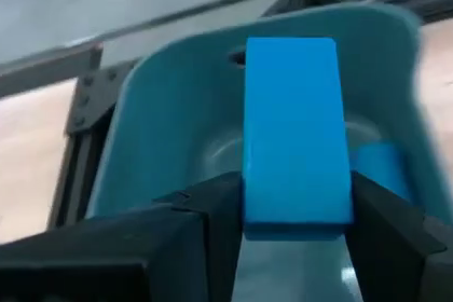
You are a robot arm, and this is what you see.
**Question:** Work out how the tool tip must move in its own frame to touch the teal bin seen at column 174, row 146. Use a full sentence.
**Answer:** Move the gripper 6.0 cm to the left, 2.5 cm down and 9.4 cm forward.

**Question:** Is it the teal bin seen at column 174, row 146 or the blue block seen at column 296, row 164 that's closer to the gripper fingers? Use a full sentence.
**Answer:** Of the teal bin seen at column 174, row 146 and the blue block seen at column 296, row 164, the fingers are closer to the blue block.

